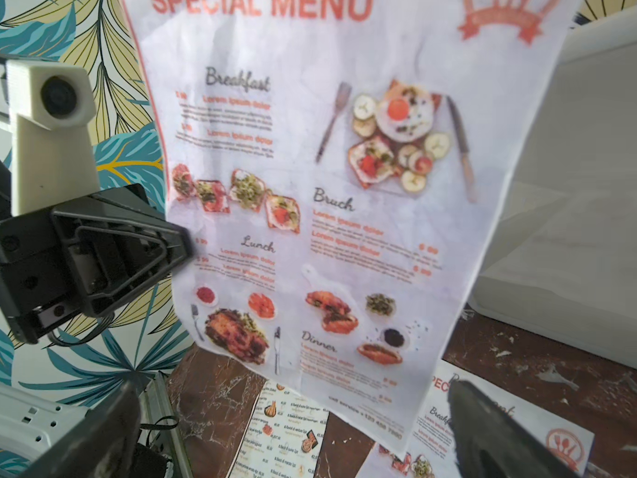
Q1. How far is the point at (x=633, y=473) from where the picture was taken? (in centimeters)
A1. approximately 21.6 centimeters

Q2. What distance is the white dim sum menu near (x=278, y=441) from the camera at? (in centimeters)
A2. approximately 40.0 centimeters

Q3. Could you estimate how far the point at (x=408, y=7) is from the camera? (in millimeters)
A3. approximately 81 millimeters

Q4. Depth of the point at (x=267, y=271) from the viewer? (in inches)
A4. approximately 5.7 inches

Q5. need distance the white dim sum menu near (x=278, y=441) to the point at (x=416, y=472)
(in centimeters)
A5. approximately 18.2 centimeters

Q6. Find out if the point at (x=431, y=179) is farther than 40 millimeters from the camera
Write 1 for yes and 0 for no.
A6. 1

